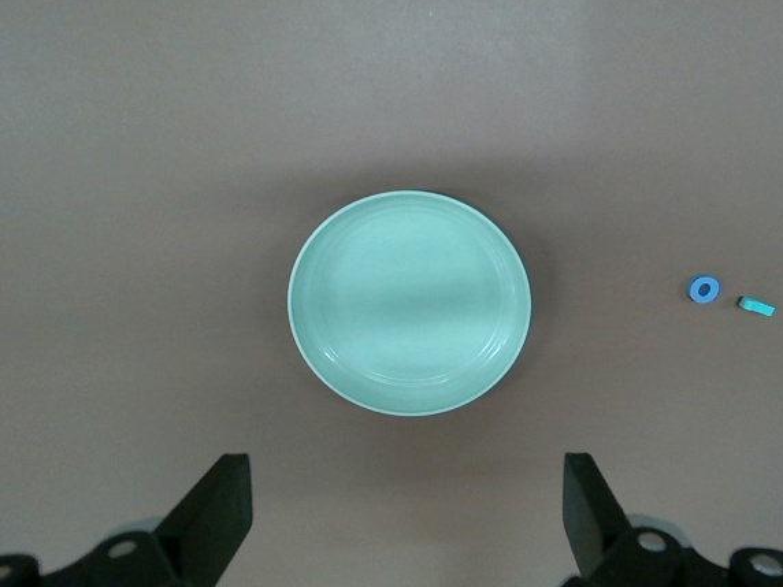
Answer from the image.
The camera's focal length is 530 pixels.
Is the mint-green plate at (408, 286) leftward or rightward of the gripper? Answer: left
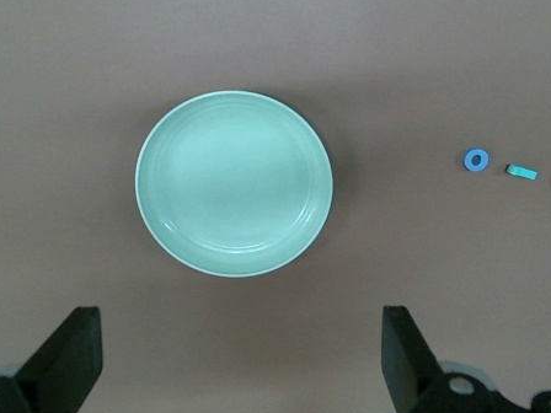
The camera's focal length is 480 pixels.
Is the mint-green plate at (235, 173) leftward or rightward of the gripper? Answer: left
